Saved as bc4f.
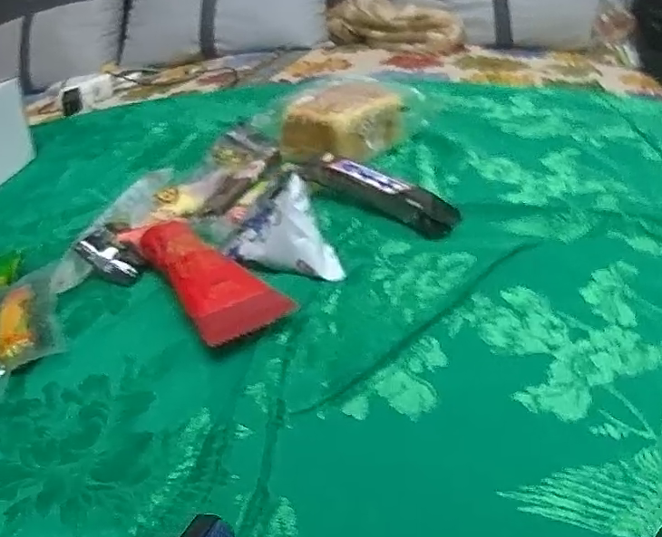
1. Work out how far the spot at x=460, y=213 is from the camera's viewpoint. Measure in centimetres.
32.8
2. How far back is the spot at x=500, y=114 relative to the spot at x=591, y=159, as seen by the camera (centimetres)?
10.1
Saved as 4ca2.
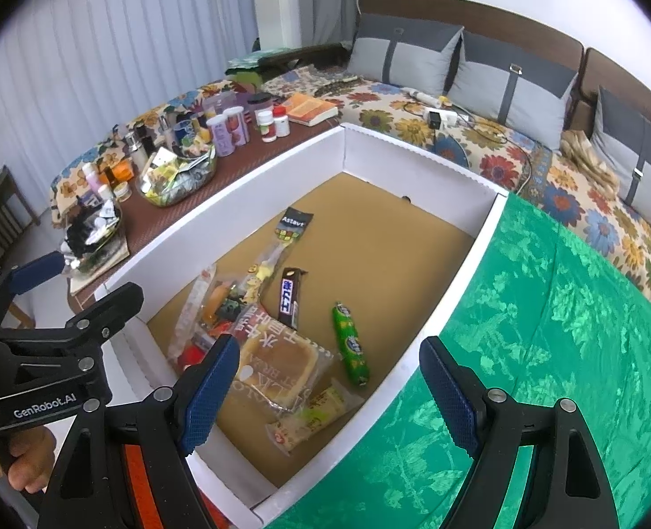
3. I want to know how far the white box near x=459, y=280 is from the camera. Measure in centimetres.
24.1
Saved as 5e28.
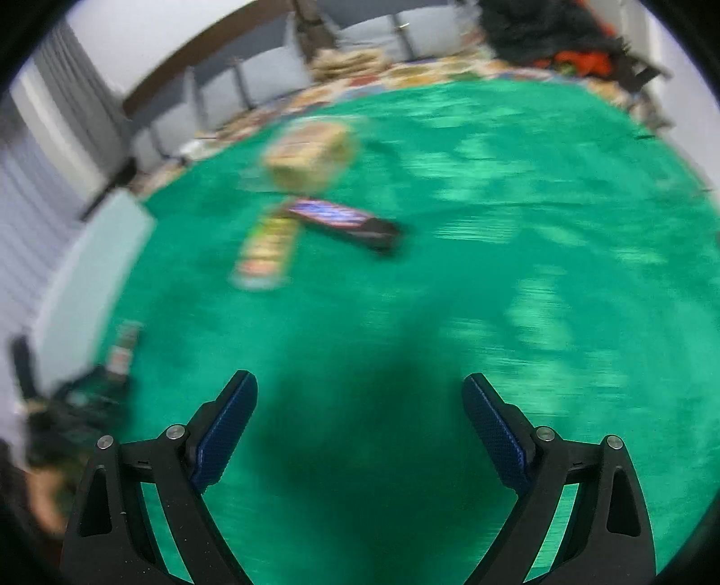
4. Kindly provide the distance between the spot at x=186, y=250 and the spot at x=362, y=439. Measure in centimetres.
29.6
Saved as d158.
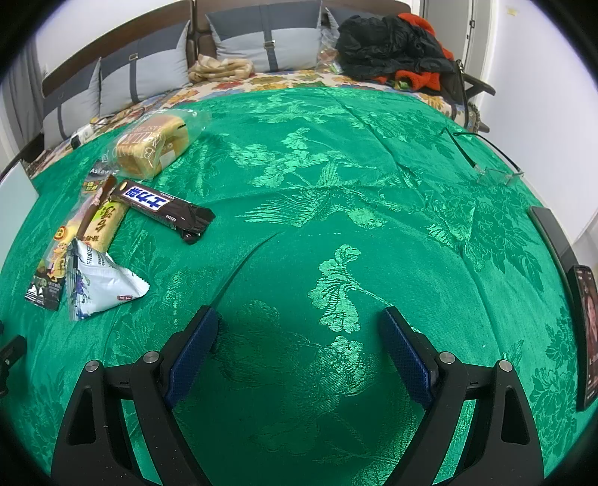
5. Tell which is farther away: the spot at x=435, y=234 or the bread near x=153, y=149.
bread near x=153, y=149
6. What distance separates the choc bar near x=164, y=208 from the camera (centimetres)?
14.5
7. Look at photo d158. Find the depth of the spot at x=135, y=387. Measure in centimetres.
5.0
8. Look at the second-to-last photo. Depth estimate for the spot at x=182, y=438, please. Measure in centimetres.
6.4
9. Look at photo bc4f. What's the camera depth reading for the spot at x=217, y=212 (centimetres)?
33.8
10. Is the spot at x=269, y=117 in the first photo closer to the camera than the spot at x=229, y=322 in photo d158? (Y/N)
N
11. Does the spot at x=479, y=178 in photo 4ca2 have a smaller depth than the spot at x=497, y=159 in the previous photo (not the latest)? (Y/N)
N
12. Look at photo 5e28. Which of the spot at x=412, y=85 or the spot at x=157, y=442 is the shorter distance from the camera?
spot at x=157, y=442
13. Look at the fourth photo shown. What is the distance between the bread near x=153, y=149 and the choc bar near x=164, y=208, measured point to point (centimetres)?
8.7
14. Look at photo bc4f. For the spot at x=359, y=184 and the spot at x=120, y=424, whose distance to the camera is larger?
spot at x=359, y=184
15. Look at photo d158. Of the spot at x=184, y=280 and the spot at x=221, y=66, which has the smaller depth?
spot at x=184, y=280
